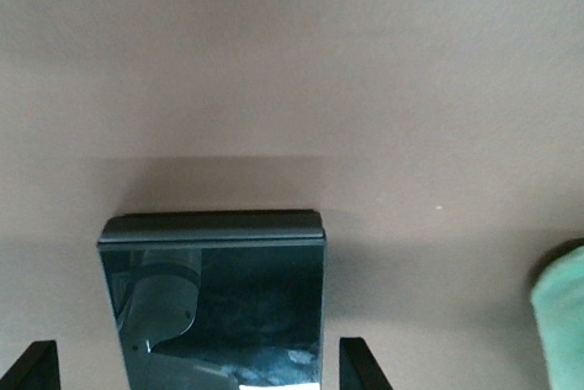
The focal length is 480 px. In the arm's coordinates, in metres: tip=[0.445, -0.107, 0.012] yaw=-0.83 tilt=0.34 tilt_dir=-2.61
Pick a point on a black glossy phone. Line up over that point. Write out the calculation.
Black glossy phone: at (216, 307)
Where the gripper would land: (199, 347)
Gap right in the image ≈ 0.006 m
Gap up in the image ≈ 0.019 m
Image right, in the arm's axes = (cos(yaw), sin(yaw)) = (cos(-0.83), sin(-0.83)) = (0.675, -0.738)
Image up, in the arm's axes = (-sin(yaw), cos(yaw)) = (0.738, 0.675)
Move = gap right × image right + gap up × image up = 0.006 × (0.675, -0.738) + 0.019 × (0.738, 0.675) = (0.018, 0.008) m
New position = tip + move = (0.445, -0.107) + (0.018, 0.008) = (0.463, -0.099) m
Length of the move = √(0.018² + 0.008²) = 0.01970 m
Lined up to begin with (within 0.02 m)? 0.01970 < 0.02, so yes
